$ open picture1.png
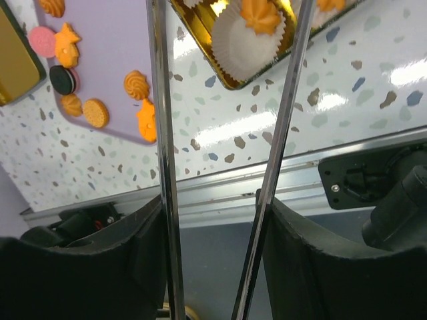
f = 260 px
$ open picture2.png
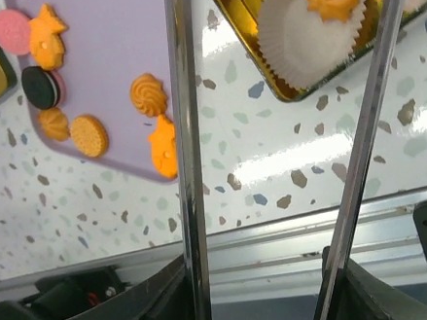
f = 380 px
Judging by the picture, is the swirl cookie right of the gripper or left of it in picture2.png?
left

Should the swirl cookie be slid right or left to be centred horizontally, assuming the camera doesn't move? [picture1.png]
right

